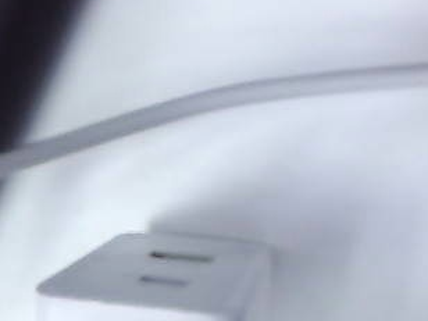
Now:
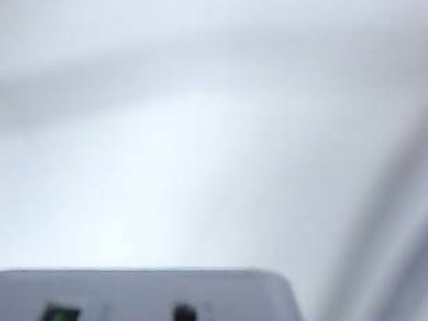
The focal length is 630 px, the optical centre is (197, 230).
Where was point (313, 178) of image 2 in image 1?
out of view
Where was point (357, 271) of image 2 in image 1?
out of view
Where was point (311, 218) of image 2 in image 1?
out of view
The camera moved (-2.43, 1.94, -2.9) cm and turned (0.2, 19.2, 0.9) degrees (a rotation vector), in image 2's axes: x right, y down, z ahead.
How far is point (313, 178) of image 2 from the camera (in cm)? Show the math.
In image 1: out of view, so can't triangulate
Depth ≈ 14.4 cm
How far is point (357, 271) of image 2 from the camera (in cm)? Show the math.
In image 1: out of view, so can't triangulate
Depth ≈ 15.2 cm
